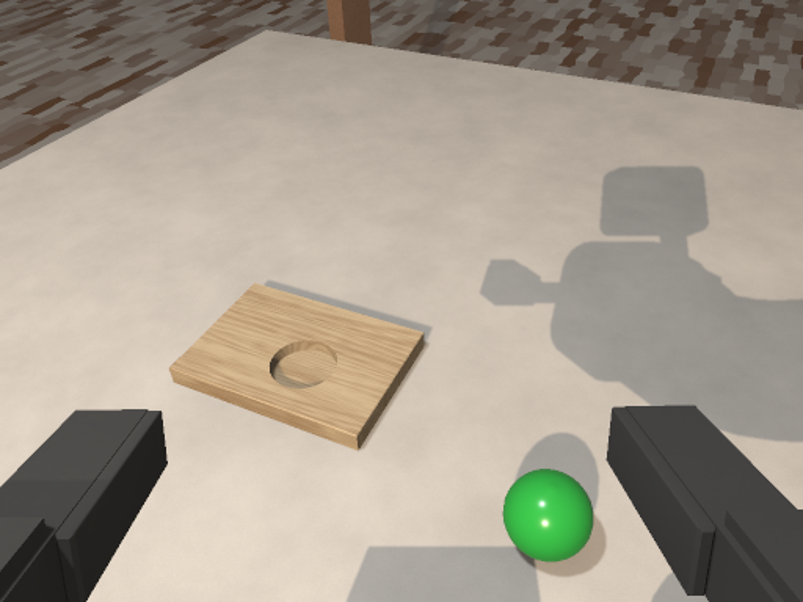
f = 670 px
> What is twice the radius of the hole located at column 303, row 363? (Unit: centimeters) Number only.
3.9
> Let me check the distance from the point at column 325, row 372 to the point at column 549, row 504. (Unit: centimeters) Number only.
16.1
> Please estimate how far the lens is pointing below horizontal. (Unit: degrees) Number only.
40
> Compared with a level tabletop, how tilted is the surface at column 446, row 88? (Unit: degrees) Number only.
0
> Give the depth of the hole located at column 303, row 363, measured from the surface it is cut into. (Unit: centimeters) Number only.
0.8
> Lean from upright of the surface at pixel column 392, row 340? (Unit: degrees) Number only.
90
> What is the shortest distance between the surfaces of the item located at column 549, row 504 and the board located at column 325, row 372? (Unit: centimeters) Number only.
8.4
